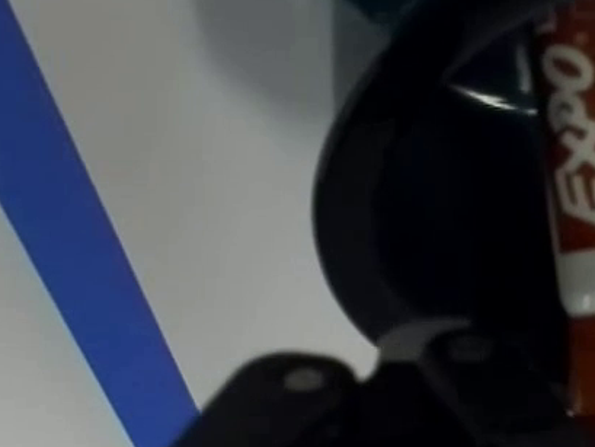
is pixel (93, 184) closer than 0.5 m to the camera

Yes.

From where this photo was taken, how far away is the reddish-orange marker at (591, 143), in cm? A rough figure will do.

18 cm.

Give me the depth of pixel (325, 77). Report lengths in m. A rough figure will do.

0.26 m.

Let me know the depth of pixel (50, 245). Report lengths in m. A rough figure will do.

0.30 m.

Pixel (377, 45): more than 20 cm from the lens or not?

No.

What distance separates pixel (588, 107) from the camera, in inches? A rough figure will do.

7 in.

